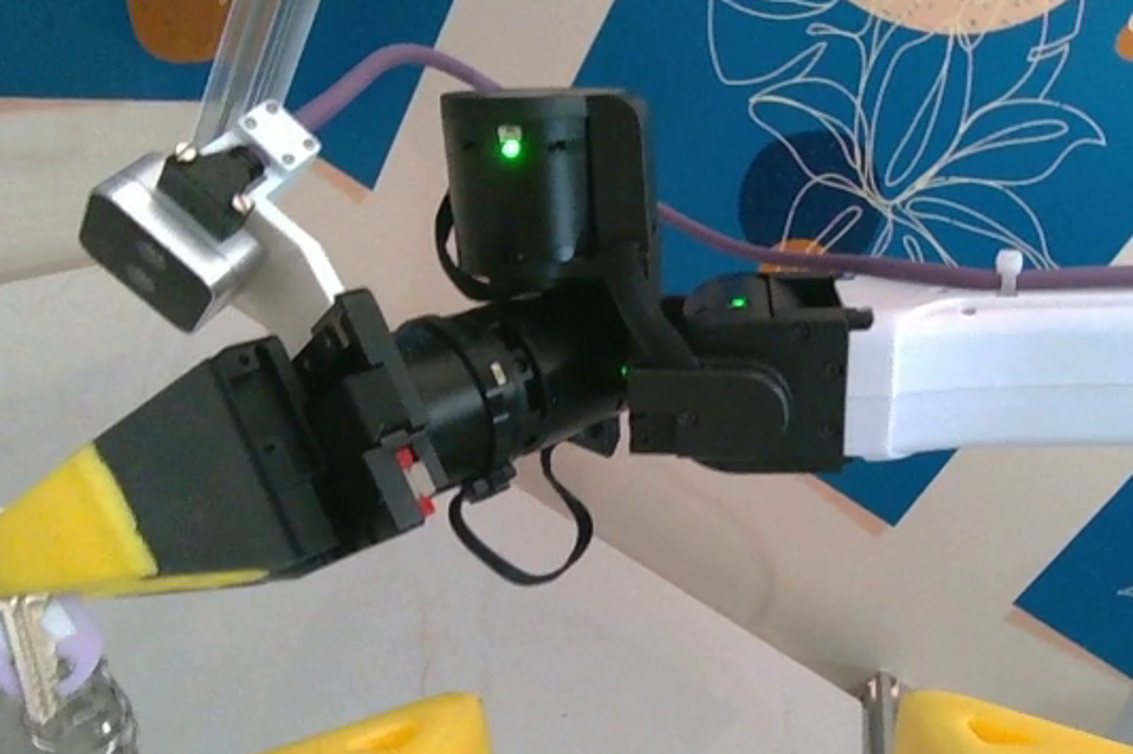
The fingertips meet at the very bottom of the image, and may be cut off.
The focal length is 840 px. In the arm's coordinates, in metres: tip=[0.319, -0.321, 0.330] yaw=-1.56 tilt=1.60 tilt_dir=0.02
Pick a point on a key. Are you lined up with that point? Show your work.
Key: pixel (24, 655)
Where the gripper would land if lowered straight down: below the picture
Offset right in the picture ≈ -0.112 m
Offset up in the picture ≈ 0.090 m
Picture right, in the arm's axes = (cos(yaw), sin(yaw)) = (cos(-1.56), sin(-1.56)) = (0.011, -1.000)
Picture up, in the arm's axes = (-sin(yaw), cos(yaw)) = (1.000, 0.011)
Move = offset right * picture right + offset up * picture up = -0.112 * (0.011, -1.000) + 0.090 * (1.000, 0.011) = (0.089, 0.113) m
New position = tip + move = (0.319, -0.321) + (0.089, 0.113) = (0.408, -0.208) m
Distance to move = sqrt(0.089^2 + 0.113^2) = 0.144 m
Lined up (within 0.02 m)? 0.144 >= 0.02, so no
